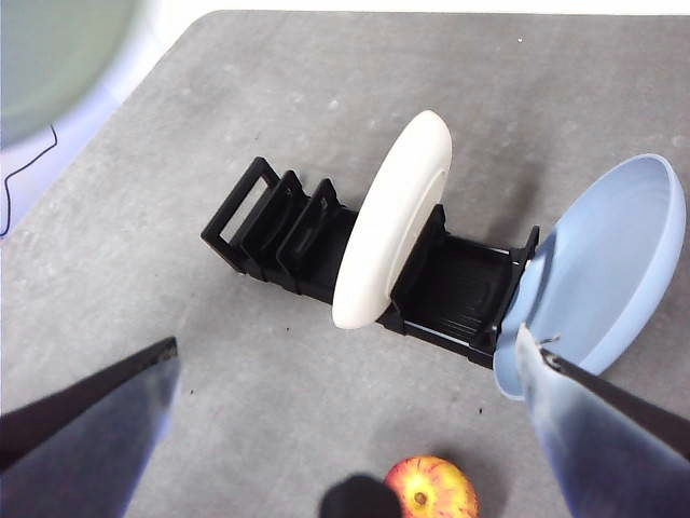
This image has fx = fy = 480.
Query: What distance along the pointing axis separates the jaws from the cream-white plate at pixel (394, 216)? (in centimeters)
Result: About 20.5 cm along the axis.
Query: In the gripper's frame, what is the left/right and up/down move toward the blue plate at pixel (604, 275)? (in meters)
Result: In the gripper frame, pointing the fingers straight at the blue plate at pixel (604, 275) calls for a shift of 0.183 m right and 0.069 m down.
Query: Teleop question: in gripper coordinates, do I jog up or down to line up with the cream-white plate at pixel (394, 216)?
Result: In the gripper's own frame, the vertical direction toward the cream-white plate at pixel (394, 216) is down.
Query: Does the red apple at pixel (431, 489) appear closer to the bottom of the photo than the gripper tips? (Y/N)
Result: Y.
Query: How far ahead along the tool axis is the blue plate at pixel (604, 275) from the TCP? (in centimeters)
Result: The blue plate at pixel (604, 275) is 21.1 cm ahead.
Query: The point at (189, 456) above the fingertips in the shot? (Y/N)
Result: N.
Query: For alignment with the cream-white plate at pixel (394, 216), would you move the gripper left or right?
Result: I'd say right.
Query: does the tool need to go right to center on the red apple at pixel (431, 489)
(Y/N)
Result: Y
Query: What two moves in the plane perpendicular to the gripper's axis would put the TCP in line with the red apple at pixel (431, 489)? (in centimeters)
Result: The in-plane displacement from the gripper axis to the red apple at pixel (431, 489) amounts to 5.5 cm right and 20.4 cm down.
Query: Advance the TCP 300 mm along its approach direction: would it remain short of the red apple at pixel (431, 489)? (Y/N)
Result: N
